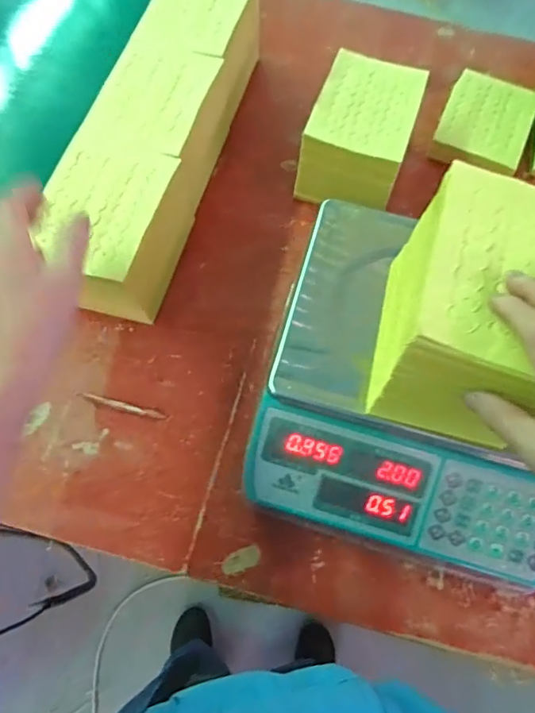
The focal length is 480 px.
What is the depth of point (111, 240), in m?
0.48
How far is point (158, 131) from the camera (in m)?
0.54
